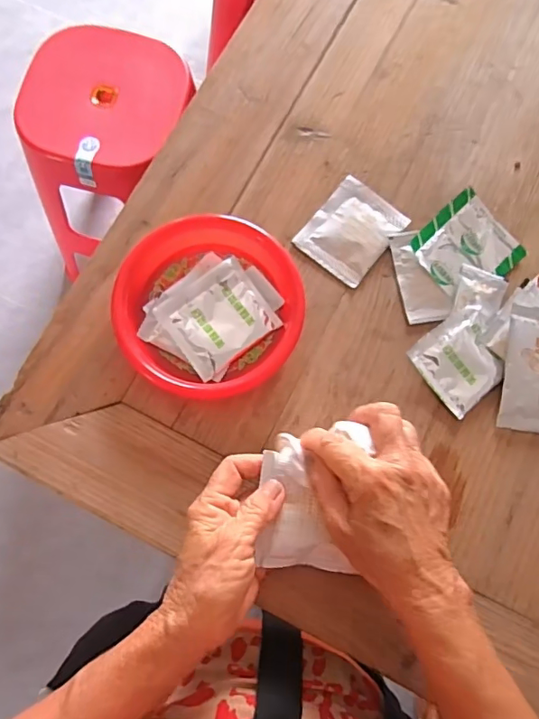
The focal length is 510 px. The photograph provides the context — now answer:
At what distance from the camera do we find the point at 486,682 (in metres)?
0.273

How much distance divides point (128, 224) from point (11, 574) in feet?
3.449

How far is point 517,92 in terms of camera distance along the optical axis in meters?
0.470

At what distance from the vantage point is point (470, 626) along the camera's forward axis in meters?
0.289

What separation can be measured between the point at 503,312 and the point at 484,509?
15.2 centimetres

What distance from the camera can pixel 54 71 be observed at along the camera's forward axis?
0.888 metres

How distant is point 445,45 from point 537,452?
0.372 m

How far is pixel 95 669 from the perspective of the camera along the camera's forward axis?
281 mm

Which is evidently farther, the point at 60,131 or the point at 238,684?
the point at 60,131

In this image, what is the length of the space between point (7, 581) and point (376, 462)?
1.155 m

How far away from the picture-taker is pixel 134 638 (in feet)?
0.944

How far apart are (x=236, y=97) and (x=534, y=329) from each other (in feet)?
1.054

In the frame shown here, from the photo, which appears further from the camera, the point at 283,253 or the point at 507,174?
the point at 507,174

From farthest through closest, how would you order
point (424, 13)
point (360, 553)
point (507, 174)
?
1. point (424, 13)
2. point (507, 174)
3. point (360, 553)

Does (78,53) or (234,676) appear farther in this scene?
(78,53)

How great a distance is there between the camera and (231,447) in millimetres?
385

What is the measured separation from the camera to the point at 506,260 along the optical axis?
0.426 m

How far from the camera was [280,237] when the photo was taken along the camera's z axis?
42.8 centimetres

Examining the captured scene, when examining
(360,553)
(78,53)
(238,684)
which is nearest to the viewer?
(360,553)

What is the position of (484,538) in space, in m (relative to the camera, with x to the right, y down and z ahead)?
(0.158, 0.133, 0.371)

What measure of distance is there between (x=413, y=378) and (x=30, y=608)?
1.160 m

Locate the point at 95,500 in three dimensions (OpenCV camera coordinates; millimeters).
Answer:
(-129, 105, 369)

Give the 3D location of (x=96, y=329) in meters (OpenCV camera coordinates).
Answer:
(-0.138, -0.024, 0.405)
